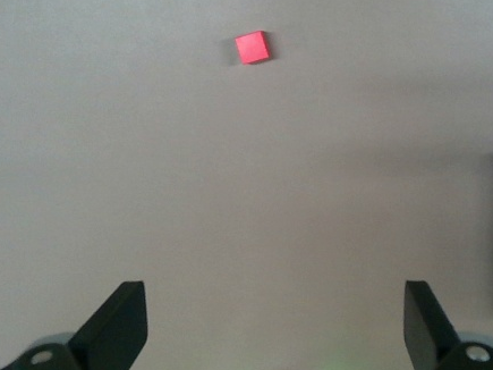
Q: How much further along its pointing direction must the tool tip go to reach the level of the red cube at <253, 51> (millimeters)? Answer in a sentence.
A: In the gripper's forward direction, the gap from the tips to the red cube at <253, 51> measures 409 millimeters.
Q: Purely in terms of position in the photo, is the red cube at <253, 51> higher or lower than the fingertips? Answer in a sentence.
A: In the photo, the red cube at <253, 51> appears higher than the fingertips.
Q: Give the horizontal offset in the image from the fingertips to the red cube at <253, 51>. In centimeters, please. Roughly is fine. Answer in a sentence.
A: With respect to the gripper tips, the lateral displacement of the red cube at <253, 51> is 5 centimeters to the left.
